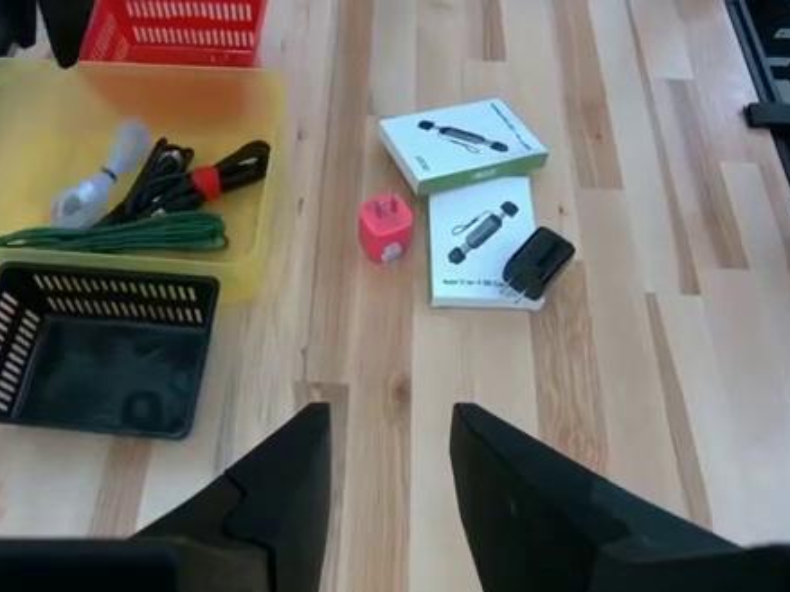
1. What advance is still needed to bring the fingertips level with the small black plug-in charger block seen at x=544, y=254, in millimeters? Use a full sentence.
The axial distance from the jaws to the small black plug-in charger block seen at x=544, y=254 is 306 mm.
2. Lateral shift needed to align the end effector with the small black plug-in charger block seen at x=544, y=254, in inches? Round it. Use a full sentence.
Taken left-right from the claw, the small black plug-in charger block seen at x=544, y=254 is located 5 in right.
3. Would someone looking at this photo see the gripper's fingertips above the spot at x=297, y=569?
Yes.
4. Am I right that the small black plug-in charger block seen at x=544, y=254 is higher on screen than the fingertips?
Yes.
